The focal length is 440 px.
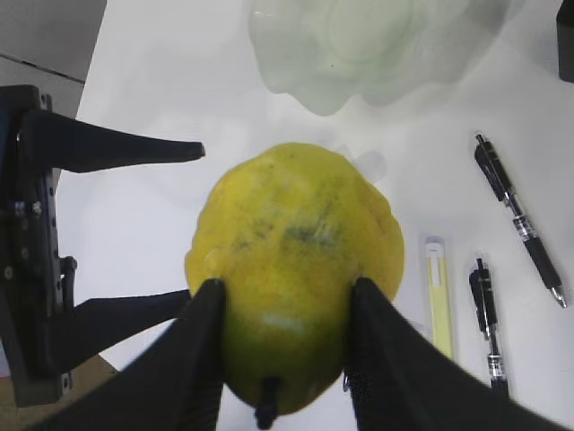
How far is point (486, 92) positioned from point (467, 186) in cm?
8.2

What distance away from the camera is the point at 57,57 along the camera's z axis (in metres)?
0.993

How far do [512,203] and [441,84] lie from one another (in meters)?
0.124

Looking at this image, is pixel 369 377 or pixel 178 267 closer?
pixel 369 377

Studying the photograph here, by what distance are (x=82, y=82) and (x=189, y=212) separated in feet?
2.262

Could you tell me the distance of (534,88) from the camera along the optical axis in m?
0.361

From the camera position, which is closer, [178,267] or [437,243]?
[437,243]

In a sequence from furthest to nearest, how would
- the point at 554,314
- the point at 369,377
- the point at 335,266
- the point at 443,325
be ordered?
the point at 443,325
the point at 554,314
the point at 335,266
the point at 369,377

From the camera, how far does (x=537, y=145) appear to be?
1.163 ft

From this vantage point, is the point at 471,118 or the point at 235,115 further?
the point at 235,115

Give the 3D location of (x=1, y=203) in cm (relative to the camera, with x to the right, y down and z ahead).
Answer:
(-11.9, 0.2, 18.4)

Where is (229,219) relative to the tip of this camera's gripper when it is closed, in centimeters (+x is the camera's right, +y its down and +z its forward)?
(-1.6, -1.9, 0.2)

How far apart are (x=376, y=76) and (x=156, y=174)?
329 millimetres

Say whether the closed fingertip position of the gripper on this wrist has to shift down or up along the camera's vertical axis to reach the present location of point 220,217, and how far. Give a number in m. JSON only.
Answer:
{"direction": "up", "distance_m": 0.020}

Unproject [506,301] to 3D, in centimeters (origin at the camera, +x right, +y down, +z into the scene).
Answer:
(17.4, 8.2, 35.4)

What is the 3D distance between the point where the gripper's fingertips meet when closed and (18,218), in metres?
0.133

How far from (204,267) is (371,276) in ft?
0.152

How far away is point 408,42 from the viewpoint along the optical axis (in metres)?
0.423

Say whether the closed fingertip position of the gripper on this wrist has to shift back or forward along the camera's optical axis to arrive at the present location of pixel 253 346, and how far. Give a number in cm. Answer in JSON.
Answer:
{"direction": "back", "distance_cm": 2.4}

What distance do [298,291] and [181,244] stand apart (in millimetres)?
485

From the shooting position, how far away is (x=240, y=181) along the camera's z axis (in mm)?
128

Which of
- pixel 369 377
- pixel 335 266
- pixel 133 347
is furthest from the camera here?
pixel 133 347

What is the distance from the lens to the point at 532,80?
1.186 ft

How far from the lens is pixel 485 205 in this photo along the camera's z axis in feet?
1.214

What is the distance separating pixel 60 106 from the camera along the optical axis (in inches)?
41.11

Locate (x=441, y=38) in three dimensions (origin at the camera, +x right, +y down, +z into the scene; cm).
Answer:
(14.0, -14.7, 40.7)

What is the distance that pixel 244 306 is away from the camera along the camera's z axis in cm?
10.2
